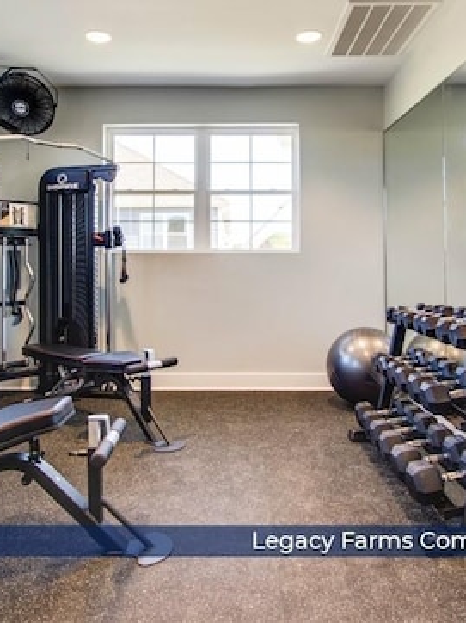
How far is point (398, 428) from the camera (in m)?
2.54
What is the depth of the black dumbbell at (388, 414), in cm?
280.9
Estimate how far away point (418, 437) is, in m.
2.34
